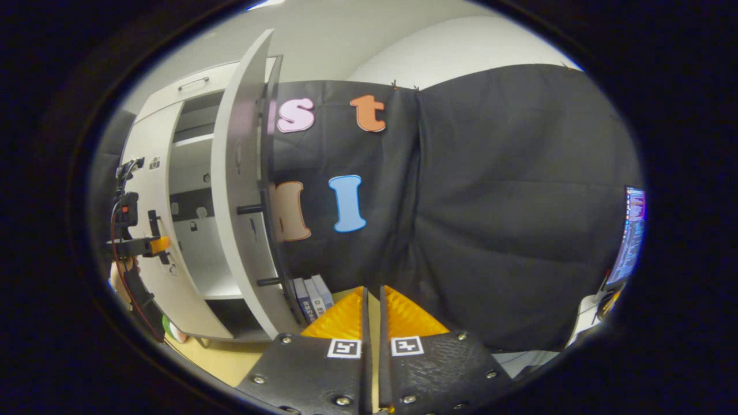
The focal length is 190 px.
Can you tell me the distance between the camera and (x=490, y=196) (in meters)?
0.571

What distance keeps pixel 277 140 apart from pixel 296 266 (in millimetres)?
674

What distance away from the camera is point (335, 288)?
0.891 meters

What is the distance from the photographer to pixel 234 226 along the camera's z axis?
132mm

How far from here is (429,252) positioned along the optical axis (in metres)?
0.878

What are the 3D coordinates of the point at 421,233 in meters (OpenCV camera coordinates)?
(0.267, 0.124, 0.901)

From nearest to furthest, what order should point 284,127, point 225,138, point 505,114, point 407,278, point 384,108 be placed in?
point 225,138 → point 505,114 → point 284,127 → point 384,108 → point 407,278

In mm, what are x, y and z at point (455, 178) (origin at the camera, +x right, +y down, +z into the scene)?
(364, -162, 707)

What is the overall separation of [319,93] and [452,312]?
4.770 ft

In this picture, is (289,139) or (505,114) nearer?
(505,114)

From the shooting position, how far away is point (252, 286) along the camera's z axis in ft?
0.453

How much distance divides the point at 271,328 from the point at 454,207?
2.517ft

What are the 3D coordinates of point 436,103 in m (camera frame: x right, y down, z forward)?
(0.342, -0.625, 0.735)

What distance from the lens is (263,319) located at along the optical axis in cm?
14.6

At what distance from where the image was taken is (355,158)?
2.671 ft

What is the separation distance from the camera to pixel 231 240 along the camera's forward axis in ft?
0.403

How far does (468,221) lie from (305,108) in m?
0.915

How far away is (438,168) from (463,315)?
2.781 ft

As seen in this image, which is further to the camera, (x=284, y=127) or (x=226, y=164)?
(x=284, y=127)

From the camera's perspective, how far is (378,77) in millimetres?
791

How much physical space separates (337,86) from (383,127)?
0.355m

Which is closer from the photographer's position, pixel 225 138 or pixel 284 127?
pixel 225 138

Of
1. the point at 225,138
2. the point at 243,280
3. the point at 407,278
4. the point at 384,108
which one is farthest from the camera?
the point at 407,278
